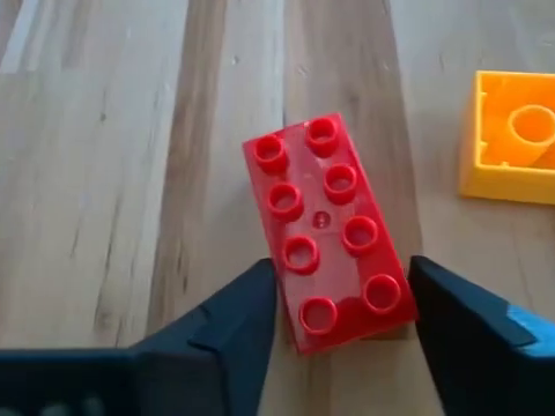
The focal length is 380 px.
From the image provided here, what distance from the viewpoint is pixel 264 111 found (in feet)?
0.471

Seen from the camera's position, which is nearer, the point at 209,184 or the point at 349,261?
the point at 349,261

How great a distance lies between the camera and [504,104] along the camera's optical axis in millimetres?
100

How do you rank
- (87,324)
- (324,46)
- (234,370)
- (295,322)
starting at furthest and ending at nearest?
(324,46) > (87,324) > (295,322) > (234,370)

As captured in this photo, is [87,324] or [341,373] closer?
[341,373]

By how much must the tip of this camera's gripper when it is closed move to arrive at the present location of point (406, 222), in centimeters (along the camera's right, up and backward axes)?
(2.1, 1.4, -0.9)

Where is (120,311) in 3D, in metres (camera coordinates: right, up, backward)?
(-0.051, -0.034, -0.126)

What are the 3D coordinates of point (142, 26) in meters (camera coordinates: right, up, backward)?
(-0.060, 0.082, -0.175)

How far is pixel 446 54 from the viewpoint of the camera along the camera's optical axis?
0.446 feet

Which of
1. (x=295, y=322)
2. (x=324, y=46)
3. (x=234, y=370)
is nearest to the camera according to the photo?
(x=234, y=370)

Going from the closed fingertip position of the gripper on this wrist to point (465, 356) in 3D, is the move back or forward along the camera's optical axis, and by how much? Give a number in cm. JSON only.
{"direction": "back", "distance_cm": 3.6}

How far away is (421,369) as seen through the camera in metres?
0.101

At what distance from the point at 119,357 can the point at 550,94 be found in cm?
11.8

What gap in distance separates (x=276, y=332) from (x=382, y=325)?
0.037 meters

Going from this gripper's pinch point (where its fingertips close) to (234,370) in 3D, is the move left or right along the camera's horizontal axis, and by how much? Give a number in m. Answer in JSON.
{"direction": "left", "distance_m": 0.028}

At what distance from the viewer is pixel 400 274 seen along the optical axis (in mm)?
90

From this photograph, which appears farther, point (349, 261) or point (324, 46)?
point (324, 46)

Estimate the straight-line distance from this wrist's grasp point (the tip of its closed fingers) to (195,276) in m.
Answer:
0.050

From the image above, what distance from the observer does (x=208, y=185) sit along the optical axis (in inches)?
5.39

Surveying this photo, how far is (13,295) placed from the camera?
0.450 feet

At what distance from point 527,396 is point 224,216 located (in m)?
0.099

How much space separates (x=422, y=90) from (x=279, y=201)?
2.84 inches

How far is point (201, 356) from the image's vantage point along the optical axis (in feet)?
0.185

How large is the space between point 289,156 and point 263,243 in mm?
32

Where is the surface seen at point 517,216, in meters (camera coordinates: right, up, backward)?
(0.074, -0.003, -0.109)

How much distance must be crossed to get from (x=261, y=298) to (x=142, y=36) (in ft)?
0.468

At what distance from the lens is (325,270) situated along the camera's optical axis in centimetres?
9.4
